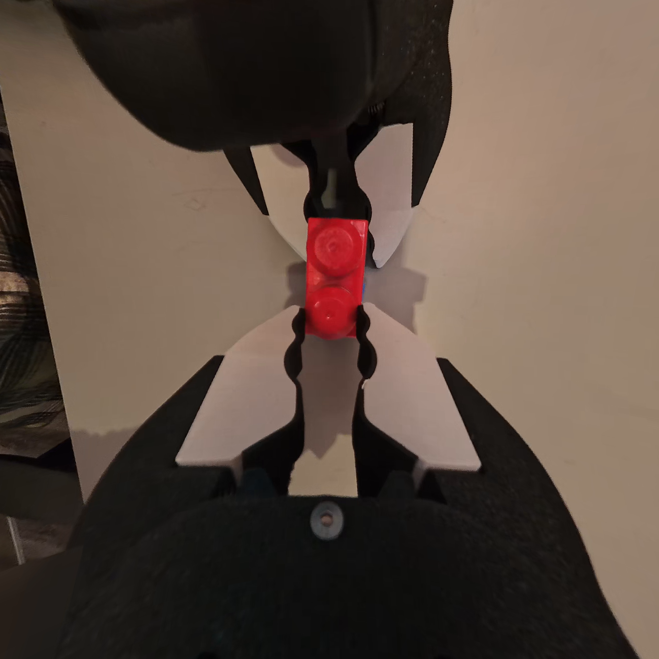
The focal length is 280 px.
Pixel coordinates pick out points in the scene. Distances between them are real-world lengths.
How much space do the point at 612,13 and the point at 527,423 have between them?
25.1 cm

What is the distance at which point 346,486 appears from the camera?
0.800 feet

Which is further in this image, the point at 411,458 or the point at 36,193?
the point at 36,193

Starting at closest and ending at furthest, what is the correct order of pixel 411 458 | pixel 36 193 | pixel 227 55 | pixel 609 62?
pixel 227 55
pixel 411 458
pixel 609 62
pixel 36 193

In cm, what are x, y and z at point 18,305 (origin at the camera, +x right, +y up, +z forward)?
(-31.2, 2.4, 27.7)

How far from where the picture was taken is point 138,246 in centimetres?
22.9

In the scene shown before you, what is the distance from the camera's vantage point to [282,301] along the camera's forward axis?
0.718 ft

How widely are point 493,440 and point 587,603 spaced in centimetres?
2.9

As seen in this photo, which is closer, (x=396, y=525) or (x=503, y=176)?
(x=396, y=525)

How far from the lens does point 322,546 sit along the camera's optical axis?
46 millimetres

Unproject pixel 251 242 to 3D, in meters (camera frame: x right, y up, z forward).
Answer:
(-0.060, 0.067, 0.213)

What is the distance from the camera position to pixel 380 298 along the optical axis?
20.6cm

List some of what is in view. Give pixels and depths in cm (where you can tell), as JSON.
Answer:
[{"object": "blue block", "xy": [363, 289]}, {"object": "red block", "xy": [333, 274], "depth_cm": 13.4}]

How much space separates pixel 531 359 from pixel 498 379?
0.085 feet

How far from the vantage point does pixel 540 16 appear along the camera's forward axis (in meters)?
0.158

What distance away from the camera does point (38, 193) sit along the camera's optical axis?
0.233m

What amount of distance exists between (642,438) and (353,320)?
0.761 ft

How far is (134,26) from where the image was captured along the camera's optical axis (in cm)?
3.3
